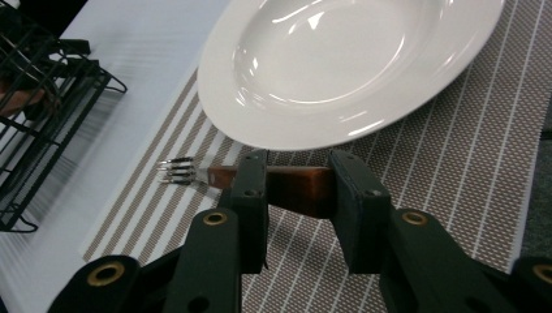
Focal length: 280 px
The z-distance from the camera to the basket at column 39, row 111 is 43.2 cm.
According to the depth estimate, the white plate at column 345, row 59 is 21.3 cm from the camera.
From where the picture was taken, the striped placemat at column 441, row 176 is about 15.6 cm away.
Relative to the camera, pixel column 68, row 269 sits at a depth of 26.4 cm.
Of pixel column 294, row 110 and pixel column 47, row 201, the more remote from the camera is pixel column 47, row 201.
